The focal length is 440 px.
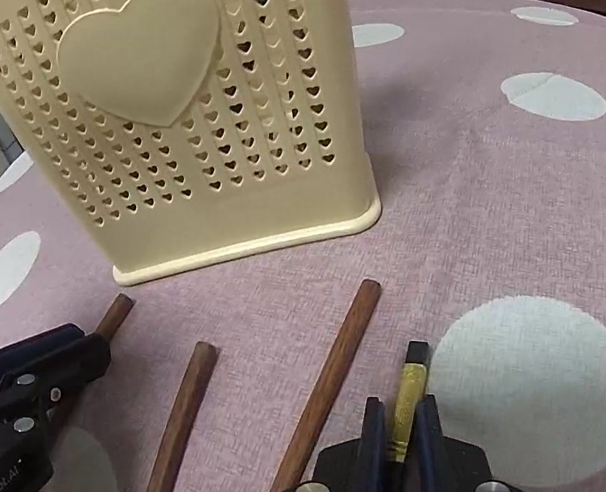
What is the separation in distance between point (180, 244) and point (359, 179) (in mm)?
81

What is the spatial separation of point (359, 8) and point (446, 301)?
1.340 feet

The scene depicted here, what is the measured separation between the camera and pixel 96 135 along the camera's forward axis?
144mm

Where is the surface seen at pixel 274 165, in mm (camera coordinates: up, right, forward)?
(30, -11, 160)

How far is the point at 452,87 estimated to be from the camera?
257 mm

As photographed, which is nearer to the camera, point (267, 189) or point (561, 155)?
point (267, 189)

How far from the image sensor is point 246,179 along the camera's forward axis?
163mm

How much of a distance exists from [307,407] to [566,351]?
3.43 inches

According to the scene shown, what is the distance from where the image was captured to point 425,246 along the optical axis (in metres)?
0.17

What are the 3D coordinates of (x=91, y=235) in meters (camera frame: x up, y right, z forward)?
(0.007, -0.096, 0.179)

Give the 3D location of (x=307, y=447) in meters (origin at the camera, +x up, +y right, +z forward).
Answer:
(-0.060, -0.001, 0.121)

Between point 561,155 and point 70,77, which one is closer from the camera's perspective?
point 70,77

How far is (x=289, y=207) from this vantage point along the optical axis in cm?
17.5

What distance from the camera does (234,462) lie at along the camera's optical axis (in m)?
0.13

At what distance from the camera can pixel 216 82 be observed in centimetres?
13.4

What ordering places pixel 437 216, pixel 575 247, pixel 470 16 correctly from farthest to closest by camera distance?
pixel 470 16, pixel 437 216, pixel 575 247

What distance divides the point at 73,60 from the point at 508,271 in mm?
172

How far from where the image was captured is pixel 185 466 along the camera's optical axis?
0.13 metres

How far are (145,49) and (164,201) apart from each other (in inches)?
2.58

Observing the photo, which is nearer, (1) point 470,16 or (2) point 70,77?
(2) point 70,77

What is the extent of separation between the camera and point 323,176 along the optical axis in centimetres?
16.4

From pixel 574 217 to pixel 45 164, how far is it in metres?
0.22

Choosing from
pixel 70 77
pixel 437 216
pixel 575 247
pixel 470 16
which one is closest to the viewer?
pixel 70 77
